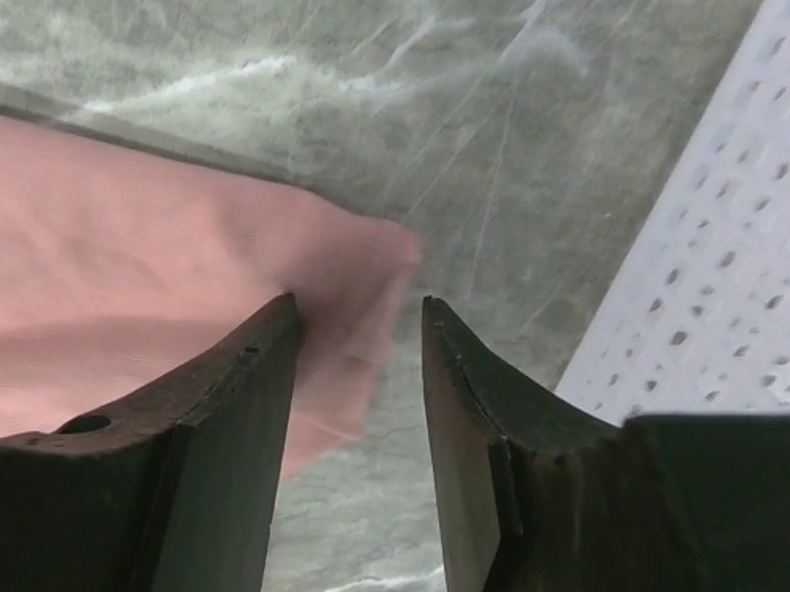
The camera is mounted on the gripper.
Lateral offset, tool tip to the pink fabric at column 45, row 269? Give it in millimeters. 73 mm left
